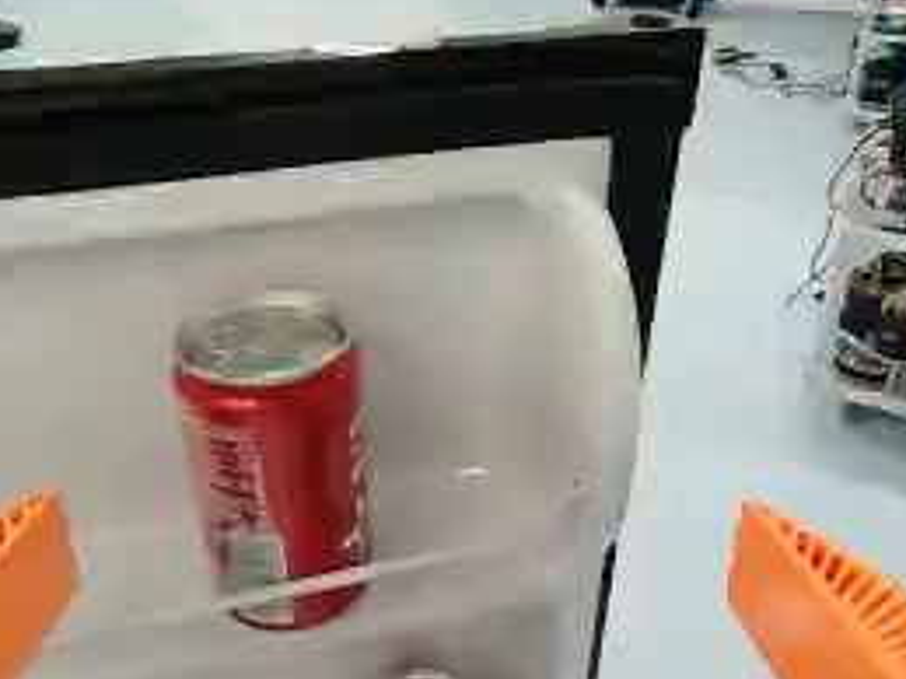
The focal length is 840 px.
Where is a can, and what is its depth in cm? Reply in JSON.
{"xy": [274, 362], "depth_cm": 24.4}
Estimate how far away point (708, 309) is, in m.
1.81
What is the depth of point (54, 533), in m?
0.17
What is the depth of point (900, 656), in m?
0.13
